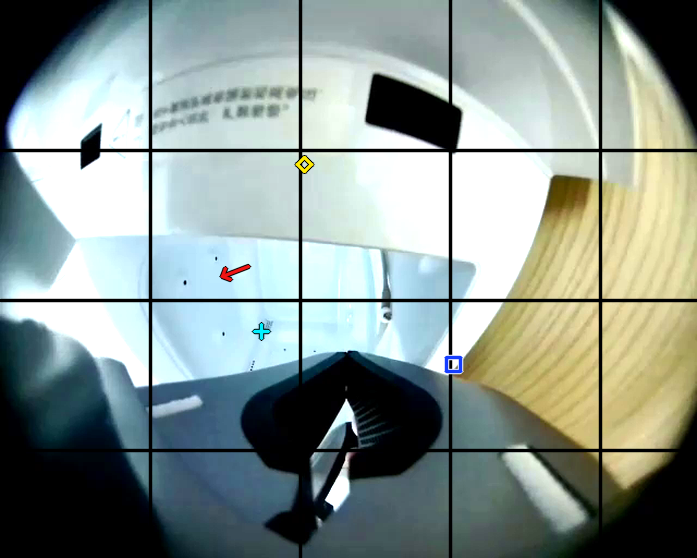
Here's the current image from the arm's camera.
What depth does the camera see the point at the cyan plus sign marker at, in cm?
29.9
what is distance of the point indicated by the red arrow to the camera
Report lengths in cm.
18.7
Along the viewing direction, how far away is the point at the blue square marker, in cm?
6.9
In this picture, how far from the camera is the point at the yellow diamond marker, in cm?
2.6
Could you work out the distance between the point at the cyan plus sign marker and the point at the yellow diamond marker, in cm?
34.6
